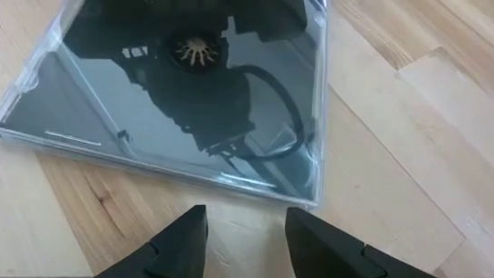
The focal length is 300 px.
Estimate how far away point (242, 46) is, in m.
0.15
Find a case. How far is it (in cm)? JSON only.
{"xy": [172, 87], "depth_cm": 13.2}
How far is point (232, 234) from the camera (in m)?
0.11
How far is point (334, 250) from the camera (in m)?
0.07
